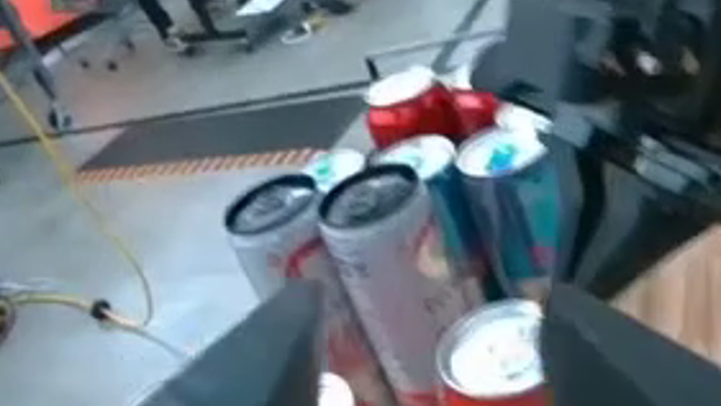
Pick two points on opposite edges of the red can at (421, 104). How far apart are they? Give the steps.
Physical span ≈ 5.6 cm
Edge pixels: (371, 110), (450, 102)
Span in pixels = √((450 − 371)² + (110 − 102)²) = 79 px
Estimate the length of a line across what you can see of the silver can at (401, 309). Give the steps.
Physical span ≈ 5.5 cm
Edge pixels: (362, 327), (460, 283)
Span in pixels = √((460 − 362)² + (327 − 283)²) = 107 px
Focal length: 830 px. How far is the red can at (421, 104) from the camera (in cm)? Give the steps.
Distance = focal length × physical span ÷ span in pixels = 830 × 5.6 ÷ 79 = 58.8 cm
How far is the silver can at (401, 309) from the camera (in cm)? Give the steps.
Distance = focal length × physical span ÷ span in pixels = 830 × 5.5 ÷ 107 = 42.7 cm
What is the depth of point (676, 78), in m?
0.294
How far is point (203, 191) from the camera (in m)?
3.135
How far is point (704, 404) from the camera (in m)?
0.071
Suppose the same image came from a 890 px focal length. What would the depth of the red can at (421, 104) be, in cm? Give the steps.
Distance = focal length × physical span ÷ span in pixels = 890 × 5.6 ÷ 79 = 63.1 cm
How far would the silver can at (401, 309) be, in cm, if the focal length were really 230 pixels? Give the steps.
Distance = focal length × physical span ÷ span in pixels = 230 × 5.5 ÷ 107 = 11.8 cm
